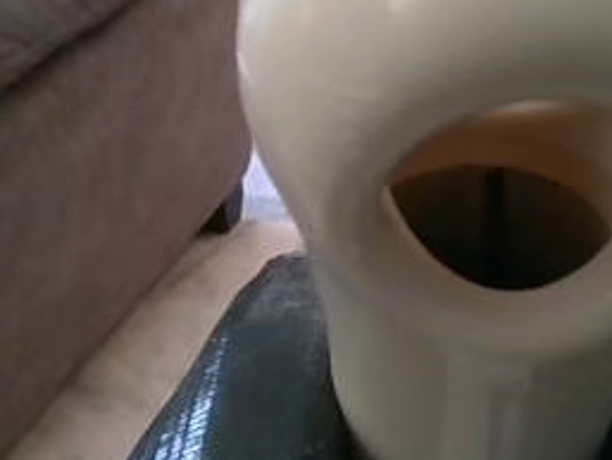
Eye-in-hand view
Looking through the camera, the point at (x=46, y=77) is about 40.2 in away.
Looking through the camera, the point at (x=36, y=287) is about 42.0 in away.
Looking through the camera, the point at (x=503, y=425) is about 2.5 in away.
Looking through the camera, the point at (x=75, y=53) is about 41.8 in away.
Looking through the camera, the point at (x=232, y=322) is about 3.6 in away.
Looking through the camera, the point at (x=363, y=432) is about 2.8 in away.
